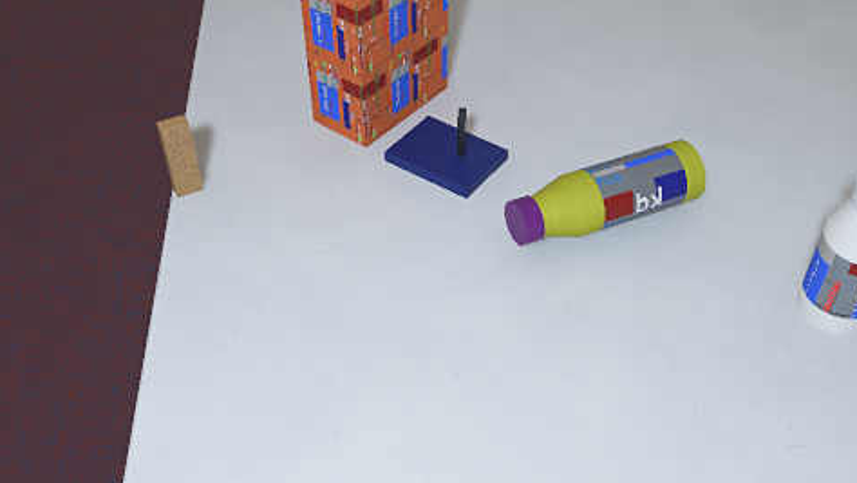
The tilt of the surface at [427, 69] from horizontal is 90 degrees.
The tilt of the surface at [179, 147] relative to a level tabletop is 90 degrees.
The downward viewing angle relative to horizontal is 44 degrees.
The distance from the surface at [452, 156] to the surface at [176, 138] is 18.6 centimeters.
